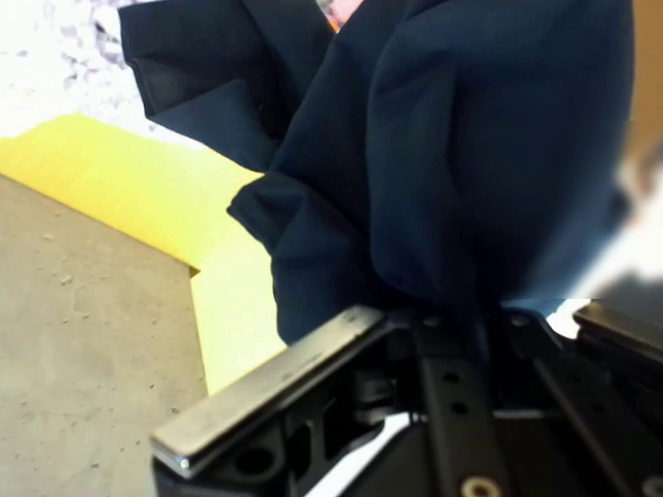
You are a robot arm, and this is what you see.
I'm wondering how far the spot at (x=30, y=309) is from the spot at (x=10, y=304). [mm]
22
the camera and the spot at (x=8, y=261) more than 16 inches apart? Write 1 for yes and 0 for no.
1
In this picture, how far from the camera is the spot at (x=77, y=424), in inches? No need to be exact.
23
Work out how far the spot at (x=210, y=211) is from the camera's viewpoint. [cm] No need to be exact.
82
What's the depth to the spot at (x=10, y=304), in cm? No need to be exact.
59
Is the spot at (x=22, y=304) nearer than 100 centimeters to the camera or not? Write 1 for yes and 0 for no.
1
